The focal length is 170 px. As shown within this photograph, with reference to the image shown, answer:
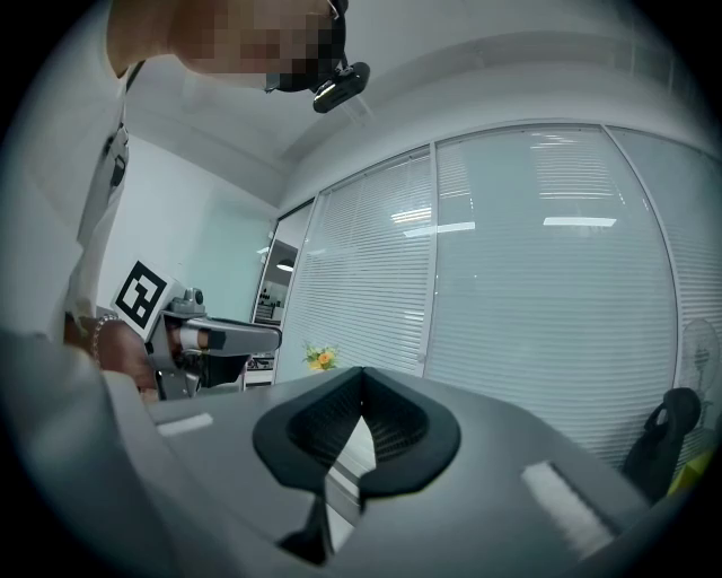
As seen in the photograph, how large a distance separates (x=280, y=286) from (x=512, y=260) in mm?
2474

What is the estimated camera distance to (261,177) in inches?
79.56

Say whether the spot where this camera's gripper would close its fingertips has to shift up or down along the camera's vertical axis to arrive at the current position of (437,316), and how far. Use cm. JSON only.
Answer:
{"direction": "down", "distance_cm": 6.4}

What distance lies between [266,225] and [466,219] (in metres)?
2.30

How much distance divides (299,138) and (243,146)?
2.825 feet

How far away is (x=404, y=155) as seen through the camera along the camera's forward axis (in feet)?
3.10

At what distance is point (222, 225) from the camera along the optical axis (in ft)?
5.36

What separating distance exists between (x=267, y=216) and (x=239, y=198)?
0.45m

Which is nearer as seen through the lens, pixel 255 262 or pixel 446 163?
pixel 446 163

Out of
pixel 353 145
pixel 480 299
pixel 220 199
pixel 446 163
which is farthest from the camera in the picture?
pixel 220 199

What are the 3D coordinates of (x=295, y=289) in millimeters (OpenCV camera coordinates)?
(-534, 23, 1304)

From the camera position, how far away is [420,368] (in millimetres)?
606

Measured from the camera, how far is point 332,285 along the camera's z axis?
1.05 meters

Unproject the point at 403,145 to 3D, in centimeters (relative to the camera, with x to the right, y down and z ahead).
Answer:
(29.1, -99.9, 98.2)

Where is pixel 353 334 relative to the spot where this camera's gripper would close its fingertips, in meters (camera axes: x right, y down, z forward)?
(-0.036, 0.195, 0.752)

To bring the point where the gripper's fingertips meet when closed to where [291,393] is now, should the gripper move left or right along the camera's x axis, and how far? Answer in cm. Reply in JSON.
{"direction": "left", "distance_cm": 2.7}

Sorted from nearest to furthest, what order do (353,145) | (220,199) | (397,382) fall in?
(397,382) < (353,145) < (220,199)

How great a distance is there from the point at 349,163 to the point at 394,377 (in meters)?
1.68

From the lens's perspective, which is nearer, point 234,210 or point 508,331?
point 508,331

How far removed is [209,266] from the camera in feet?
4.99

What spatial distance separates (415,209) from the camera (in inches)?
32.06

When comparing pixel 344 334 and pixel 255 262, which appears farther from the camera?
pixel 255 262

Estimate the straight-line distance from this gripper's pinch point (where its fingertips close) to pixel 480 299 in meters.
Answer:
0.61

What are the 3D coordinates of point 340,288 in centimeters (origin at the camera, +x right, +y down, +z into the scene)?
(-13.0, 1.0, 100.3)

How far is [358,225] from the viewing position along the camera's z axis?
1.05 m

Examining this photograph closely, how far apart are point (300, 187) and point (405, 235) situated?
5.410 feet

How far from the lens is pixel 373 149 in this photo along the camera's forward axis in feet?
3.81
